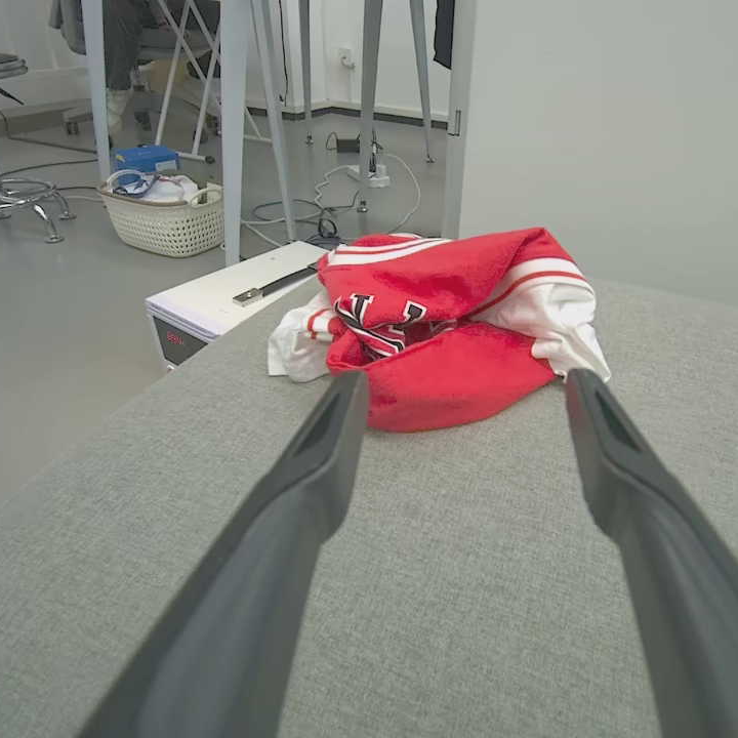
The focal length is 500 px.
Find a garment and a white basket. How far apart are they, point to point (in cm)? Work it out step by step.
Garment: at (475, 346), depth ≈ 31.9 cm
White basket: at (174, 229), depth ≈ 127.6 cm
Gap in the image plane ≈ 78.0 cm
Depth gap = 127.6 − 31.9 = 95.7 cm
Total distance = √(gap in the image plane² + depth gap²) = √(78.0² + 95.7²) = 123.5 cm
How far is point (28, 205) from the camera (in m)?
1.367
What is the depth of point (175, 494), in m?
0.257
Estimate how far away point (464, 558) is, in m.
0.228
